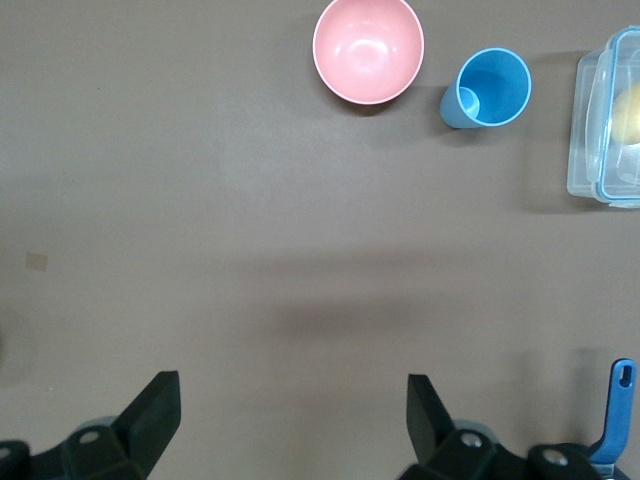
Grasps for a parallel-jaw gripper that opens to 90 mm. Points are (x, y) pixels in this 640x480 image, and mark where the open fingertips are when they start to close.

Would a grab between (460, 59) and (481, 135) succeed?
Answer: Yes

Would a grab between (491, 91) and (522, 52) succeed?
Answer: Yes

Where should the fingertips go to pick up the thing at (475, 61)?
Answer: [[465, 58], [500, 128]]

